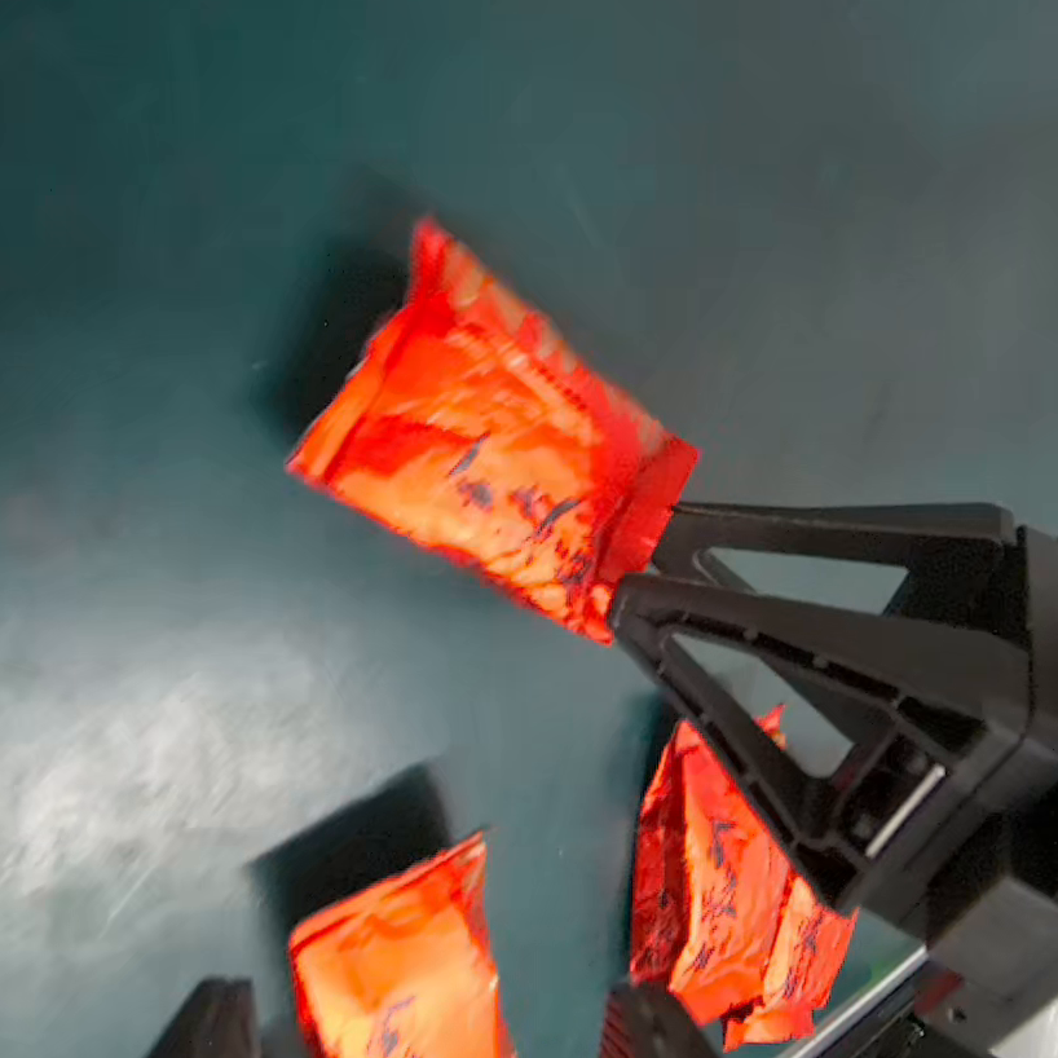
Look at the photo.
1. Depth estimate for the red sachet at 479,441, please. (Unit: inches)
~6.9 in
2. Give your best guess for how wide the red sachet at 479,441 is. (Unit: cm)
~4.8 cm
